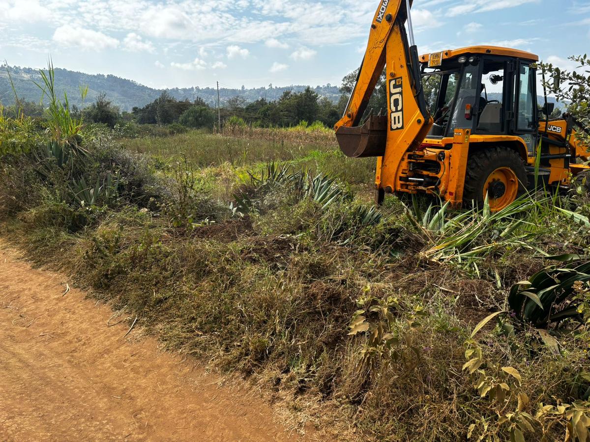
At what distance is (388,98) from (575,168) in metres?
4.20

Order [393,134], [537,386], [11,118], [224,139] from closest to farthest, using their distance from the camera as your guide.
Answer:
[537,386] < [393,134] < [11,118] < [224,139]

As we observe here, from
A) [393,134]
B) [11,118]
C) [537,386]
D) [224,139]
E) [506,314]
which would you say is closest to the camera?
[537,386]

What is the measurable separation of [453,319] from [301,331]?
3.56ft

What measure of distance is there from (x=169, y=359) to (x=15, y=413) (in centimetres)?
97

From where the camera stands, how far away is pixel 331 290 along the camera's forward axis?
318 cm

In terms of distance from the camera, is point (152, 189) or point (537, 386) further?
point (152, 189)

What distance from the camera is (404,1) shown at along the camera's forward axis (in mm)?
5012

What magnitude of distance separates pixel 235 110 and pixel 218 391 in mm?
38561

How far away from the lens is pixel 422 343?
2455 millimetres

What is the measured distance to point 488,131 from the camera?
5.99 metres

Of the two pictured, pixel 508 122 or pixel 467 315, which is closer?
pixel 467 315

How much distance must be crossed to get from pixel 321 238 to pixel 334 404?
1864mm

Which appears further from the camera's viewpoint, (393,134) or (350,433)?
(393,134)

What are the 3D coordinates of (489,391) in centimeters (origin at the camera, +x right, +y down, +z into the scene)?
(98, 85, 197)

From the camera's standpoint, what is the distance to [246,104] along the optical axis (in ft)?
155

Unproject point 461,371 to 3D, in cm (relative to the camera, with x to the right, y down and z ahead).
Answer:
(96, 87, 226)

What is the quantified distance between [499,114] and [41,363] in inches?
256

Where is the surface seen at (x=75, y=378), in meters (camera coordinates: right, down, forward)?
(-1.56, 1.12, 2.79)

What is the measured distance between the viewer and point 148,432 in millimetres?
2348

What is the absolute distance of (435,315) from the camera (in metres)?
2.68

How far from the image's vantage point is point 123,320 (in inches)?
138

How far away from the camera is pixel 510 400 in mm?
2049
